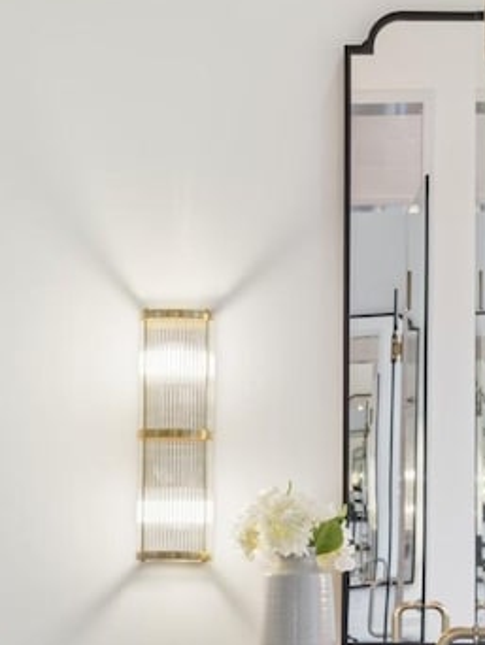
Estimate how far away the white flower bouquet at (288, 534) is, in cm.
364.3
